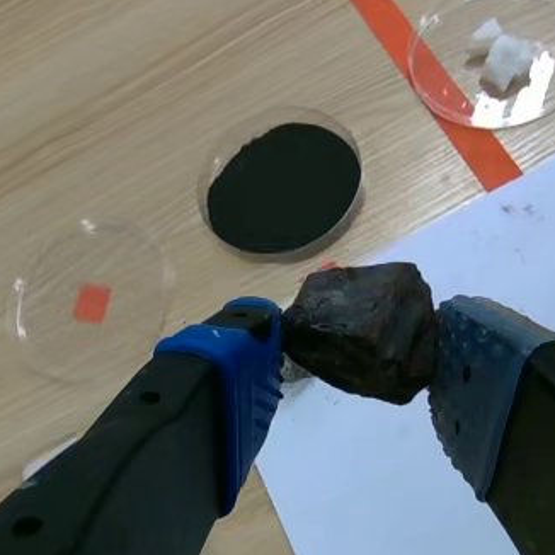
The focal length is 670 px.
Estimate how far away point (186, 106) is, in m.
0.395
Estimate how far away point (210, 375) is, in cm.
11.4
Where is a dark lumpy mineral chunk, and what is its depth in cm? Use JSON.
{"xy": [360, 324], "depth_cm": 13.4}
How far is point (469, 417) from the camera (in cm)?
13.2
